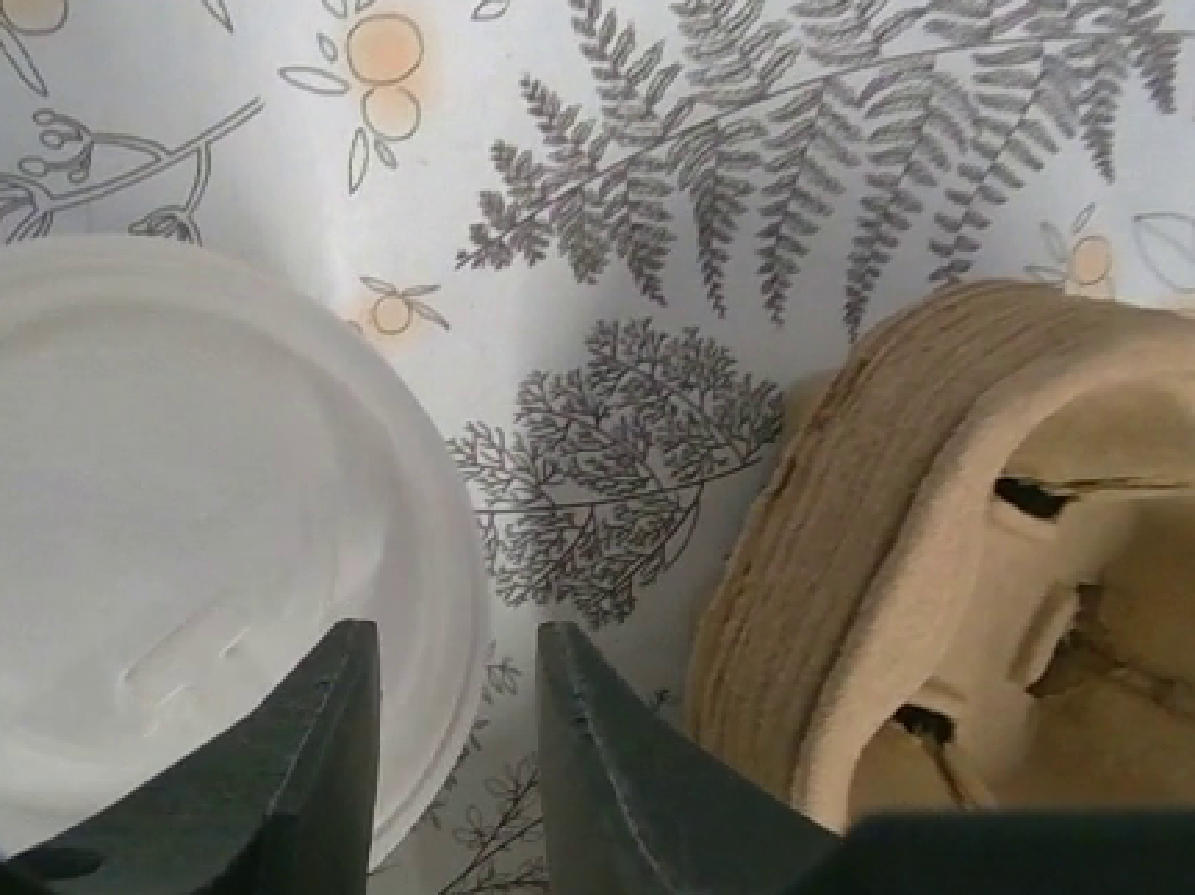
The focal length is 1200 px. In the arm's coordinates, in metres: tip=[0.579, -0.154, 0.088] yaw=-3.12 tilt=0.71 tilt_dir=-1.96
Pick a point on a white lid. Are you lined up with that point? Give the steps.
White lid: at (103, 480)
Spot straight below the gripper: (366, 529)
Gap right in the picture ≈ -0.040 m
Gap up in the picture ≈ 0.011 m
Picture right, in the arm's axes = (cos(yaw), sin(yaw)) = (cos(-3.12), sin(-3.12)) = (-1.000, -0.022)
Picture up, in the arm's axes = (-sin(yaw), cos(yaw)) = (0.022, -1.000)
Move = gap right × picture right + gap up × picture up = -0.040 × (-1.000, -0.022) + 0.011 × (0.022, -1.000) = (0.040, -0.010) m
New position = tip + move = (0.579, -0.154) + (0.040, -0.010) = (0.619, -0.164) m
Distance to move = √(0.040² + (-0.010)²) = 0.041 m
Lined up (within 0.02 m)? 0.041 ≥ 0.02, so no
